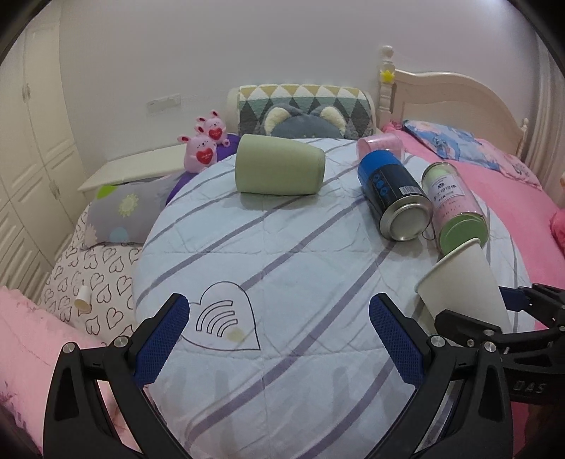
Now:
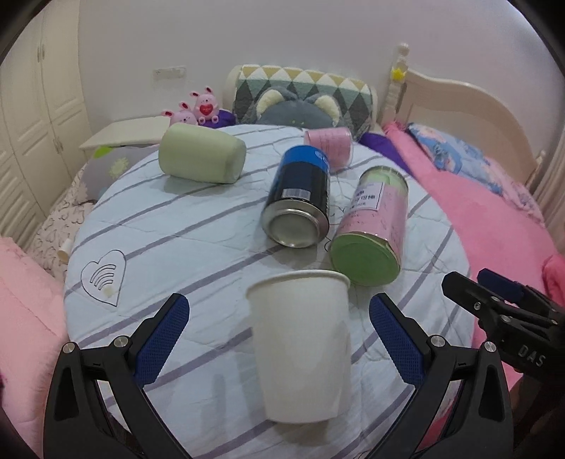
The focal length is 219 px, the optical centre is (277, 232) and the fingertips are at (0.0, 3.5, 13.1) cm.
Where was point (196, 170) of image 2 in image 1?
[281, 182]
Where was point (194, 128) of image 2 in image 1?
[267, 139]
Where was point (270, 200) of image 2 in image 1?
[382, 201]
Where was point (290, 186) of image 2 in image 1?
[402, 185]
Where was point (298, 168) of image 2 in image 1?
[394, 170]
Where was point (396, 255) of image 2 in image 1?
[486, 225]
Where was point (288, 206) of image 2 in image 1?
[409, 201]
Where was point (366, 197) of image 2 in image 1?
[449, 187]
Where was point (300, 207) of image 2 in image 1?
[419, 201]
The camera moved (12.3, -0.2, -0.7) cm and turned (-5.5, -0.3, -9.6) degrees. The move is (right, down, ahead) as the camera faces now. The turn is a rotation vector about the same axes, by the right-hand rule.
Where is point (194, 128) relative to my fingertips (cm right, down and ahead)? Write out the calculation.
Match in image 1: (267, 139)
Lens distortion: too large to triangulate
Depth: about 24.5 cm
Right of the camera: about -10.8 cm
Down from the camera: about -13.4 cm
From the fingertips = (right, down, depth) - fingertips = (-10.8, -13.4, 24.5) - (0.0, 3.5, 13.1) = (-10.8, -16.9, 11.4) cm
Between the fingers? no
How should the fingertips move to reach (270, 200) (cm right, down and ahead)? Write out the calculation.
Match in image 1: (382, 201)
Lens distortion: too large to triangulate
Depth: about 19.8 cm
Right of the camera = (x - centre x) * depth / focal length = (270 - 277) * 19.8 / 219 = -0.6 cm
Down from the camera = (y - centre y) * depth / focal length = (200 - 232) * 19.8 / 219 = -2.9 cm
From the fingertips = (right, down, depth) - fingertips = (-0.6, -2.9, 19.8) - (0.0, 3.5, 13.1) = (-0.6, -6.4, 6.7) cm
Between the fingers? no
